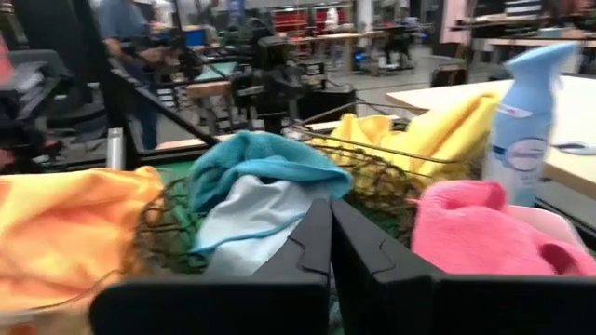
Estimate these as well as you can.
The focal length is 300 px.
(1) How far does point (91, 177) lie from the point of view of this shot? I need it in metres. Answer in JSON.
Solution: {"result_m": 0.31}
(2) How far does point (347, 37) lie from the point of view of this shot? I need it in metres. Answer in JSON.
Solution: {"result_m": 5.29}
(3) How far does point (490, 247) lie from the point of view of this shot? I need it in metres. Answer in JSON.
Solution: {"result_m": 0.25}
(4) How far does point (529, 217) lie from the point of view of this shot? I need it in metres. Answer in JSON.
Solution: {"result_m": 0.32}
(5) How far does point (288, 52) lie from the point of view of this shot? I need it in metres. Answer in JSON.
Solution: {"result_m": 0.57}
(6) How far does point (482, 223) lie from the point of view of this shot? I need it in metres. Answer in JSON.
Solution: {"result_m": 0.26}
